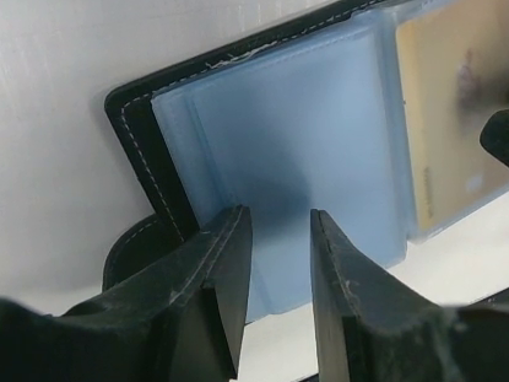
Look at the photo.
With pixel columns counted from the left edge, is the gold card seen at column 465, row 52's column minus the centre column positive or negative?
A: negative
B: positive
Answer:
B
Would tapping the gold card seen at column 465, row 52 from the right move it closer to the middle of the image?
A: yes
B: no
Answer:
A
